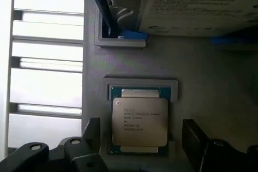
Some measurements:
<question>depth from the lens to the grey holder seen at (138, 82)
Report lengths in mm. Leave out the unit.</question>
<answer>165</answer>
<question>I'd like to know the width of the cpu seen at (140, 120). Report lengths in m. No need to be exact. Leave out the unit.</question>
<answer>0.04</answer>
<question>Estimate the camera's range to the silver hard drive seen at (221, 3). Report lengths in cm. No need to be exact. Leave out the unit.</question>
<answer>8</answer>
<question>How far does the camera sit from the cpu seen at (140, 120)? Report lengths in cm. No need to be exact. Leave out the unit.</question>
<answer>16</answer>
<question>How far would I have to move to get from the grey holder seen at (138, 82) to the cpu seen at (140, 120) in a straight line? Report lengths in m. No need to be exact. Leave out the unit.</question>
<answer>0.03</answer>
